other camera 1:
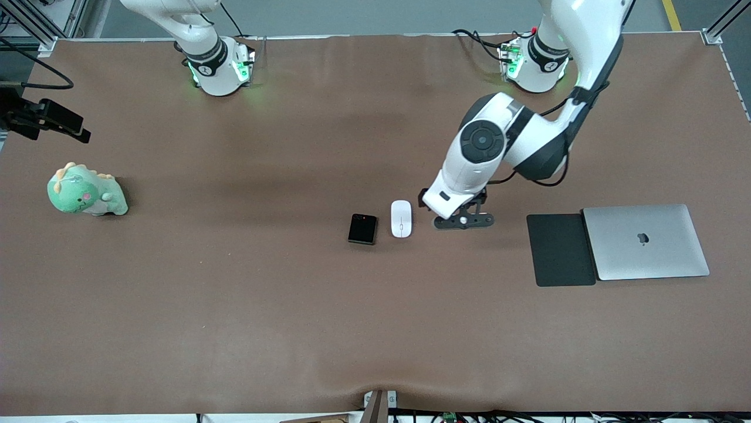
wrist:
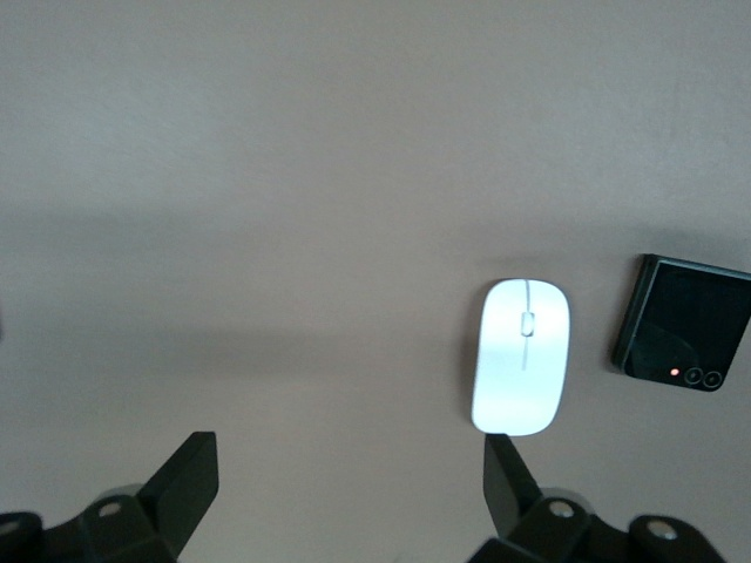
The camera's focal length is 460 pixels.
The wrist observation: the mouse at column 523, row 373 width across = 5.9 cm
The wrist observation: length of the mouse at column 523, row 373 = 11.1 cm
